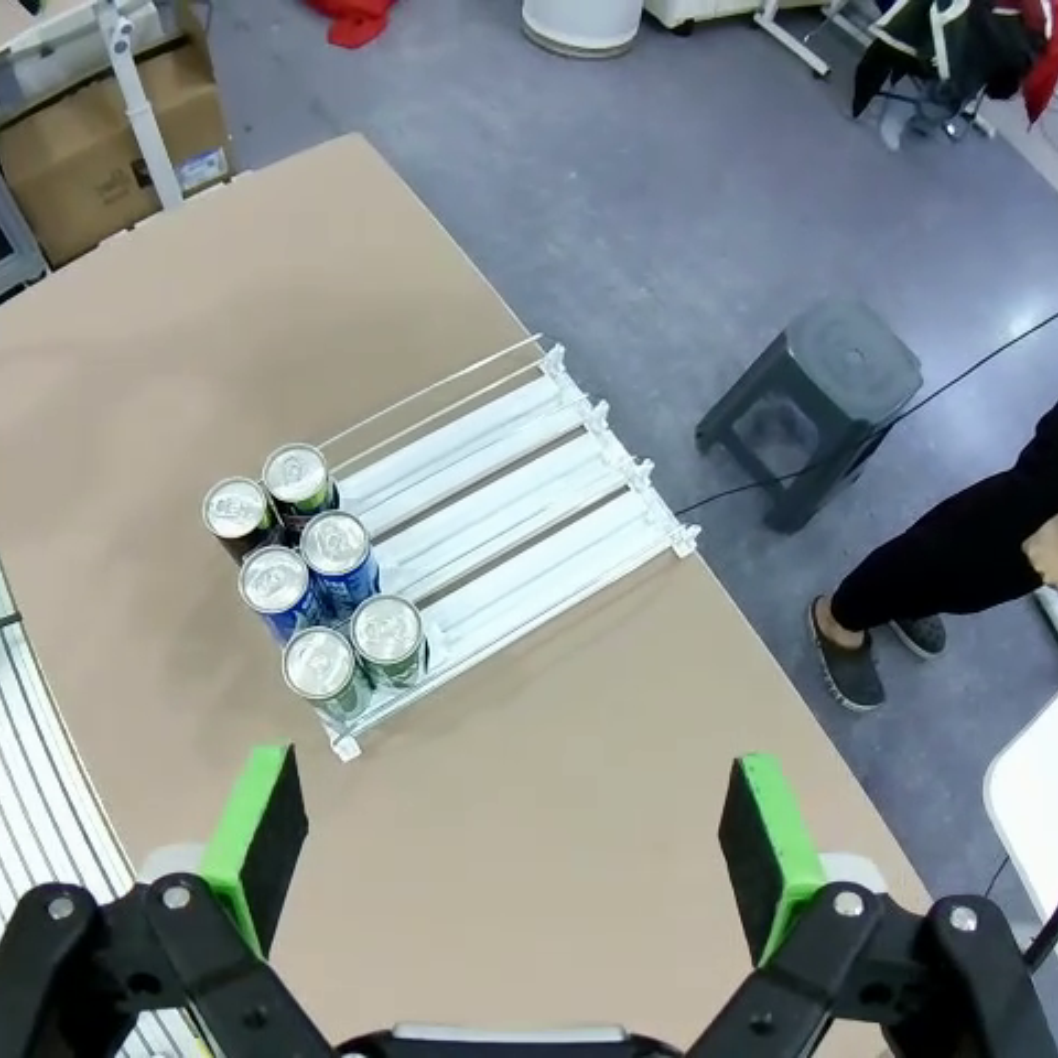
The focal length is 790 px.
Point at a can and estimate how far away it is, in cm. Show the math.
Pixel: (384, 629)
Edges: (351, 641), (426, 641)
Size in pixels = 426 - 351 = 75 px
True size ≈ 5.3 cm
Depth = focal length * true size / size in pixels = 790 * 5.3 / 75 = 55.8 cm
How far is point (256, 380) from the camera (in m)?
0.786
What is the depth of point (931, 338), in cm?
198.2
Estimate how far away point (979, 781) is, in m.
1.596
